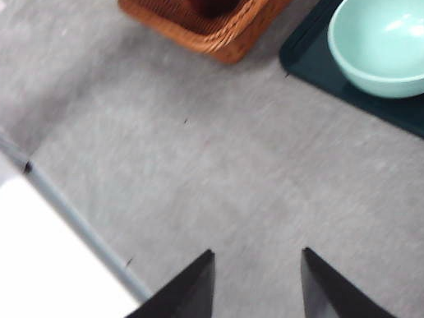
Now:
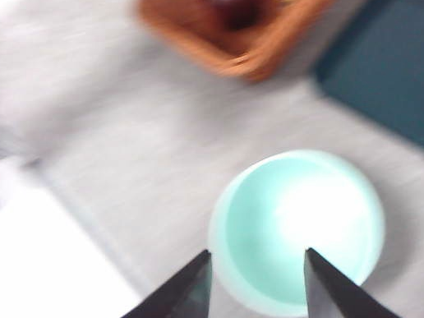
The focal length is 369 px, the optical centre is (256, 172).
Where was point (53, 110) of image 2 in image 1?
[35, 102]
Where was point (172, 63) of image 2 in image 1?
[150, 52]
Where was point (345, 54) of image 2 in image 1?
[312, 34]
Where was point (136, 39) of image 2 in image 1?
[116, 32]
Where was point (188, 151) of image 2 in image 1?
[164, 131]
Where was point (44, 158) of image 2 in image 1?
[25, 146]
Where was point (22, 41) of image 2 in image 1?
[7, 41]
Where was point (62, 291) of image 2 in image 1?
[38, 269]
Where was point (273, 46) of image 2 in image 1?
[241, 23]
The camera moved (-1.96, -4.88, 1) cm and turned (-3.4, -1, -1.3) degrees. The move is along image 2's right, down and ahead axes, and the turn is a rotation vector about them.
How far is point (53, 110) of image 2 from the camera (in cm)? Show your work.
In image 1: (35, 102)
Lens distortion: small
Without the rotation = (35, 102) rotated by (3.4, 1, 1.3) degrees = (43, 75)
Shift in y = 75 - 110 = -35 px
Pixels from centre = 75 - 172 = -97 px
Depth = (focal length * move down - pixels from centre * move ahead) / shift = (369 * (-4.88) - (-97) * 1) / (-35) = (-1800.72 - (-97)) / (-35) = -1703.72 / (-35) = 48.7 cm
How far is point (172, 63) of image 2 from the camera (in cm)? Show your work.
In image 1: (150, 52)
Lens distortion: small
Without the rotation = (150, 52) rotated by (3.4, 1, 1.3) degrees = (158, 26)
Shift in y = 26 - 63 = -37 px
Pixels from centre = 26 - 172 = -146 px
Depth = (focal length * move down - pixels from centre * move ahead) / shift = (369 * (-4.88) - (-146) * 1) / (-37) = (-1800.72 - (-146)) / (-37) = -1654.72 / (-37) = 44.7 cm
